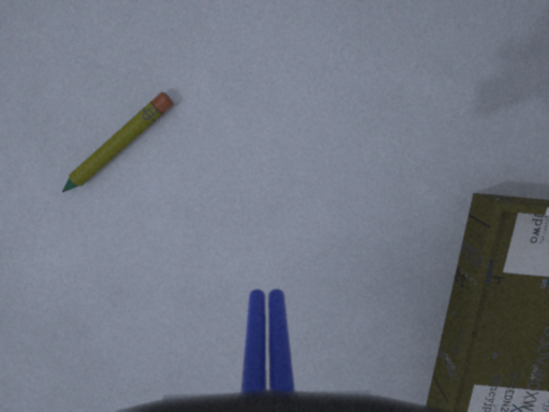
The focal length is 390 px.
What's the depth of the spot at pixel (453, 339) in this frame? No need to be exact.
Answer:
About 28 centimetres.
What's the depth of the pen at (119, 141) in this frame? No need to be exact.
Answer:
About 25 centimetres.
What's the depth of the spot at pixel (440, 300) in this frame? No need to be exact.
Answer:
About 29 centimetres.
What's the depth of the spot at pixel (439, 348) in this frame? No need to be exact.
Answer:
About 30 centimetres.
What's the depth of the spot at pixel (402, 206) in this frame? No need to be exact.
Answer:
About 27 centimetres.
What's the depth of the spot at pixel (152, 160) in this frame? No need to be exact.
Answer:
About 27 centimetres.
